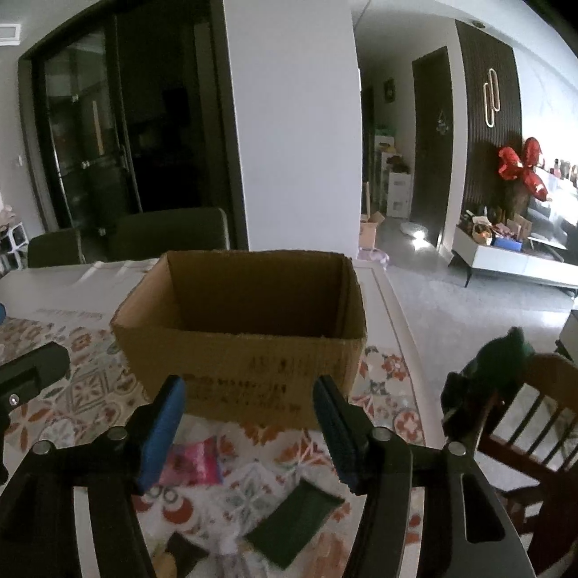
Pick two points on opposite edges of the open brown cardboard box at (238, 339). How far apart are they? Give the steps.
Physical size ≈ 20.1 cm
Edge pixels: (238, 250), (238, 422)
Apparent size = 422 - 250 = 172 px
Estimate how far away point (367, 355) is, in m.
0.368
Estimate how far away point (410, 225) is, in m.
2.738
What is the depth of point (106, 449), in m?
0.069
